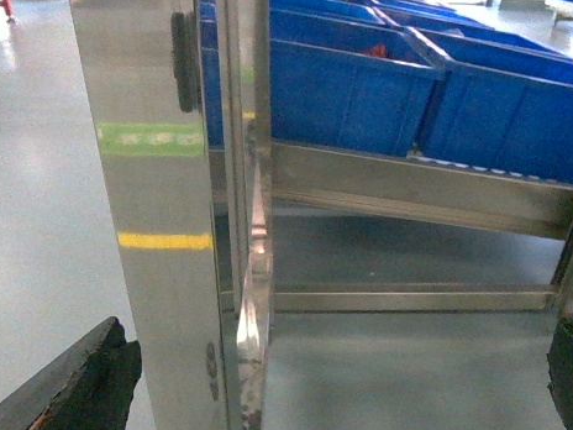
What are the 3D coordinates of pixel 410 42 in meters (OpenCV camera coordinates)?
(0.246, -0.343, 0.991)

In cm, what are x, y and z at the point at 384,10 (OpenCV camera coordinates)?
(28.6, -59.9, 146.2)

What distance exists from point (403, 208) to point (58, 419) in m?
0.843

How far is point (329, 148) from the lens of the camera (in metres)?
0.832

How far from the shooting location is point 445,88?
83.0 centimetres

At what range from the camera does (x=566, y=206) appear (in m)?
0.871

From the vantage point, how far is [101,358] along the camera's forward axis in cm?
8.5

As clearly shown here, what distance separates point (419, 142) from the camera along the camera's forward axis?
2.982ft

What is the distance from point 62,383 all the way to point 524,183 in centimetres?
89.6

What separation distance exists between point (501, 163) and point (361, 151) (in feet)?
0.902

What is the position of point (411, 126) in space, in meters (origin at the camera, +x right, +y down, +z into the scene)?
(0.215, -0.152, 0.858)

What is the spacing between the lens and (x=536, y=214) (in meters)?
0.881

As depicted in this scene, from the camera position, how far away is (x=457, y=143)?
88.1 cm

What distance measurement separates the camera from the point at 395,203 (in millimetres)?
875

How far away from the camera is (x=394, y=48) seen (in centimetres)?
107.0
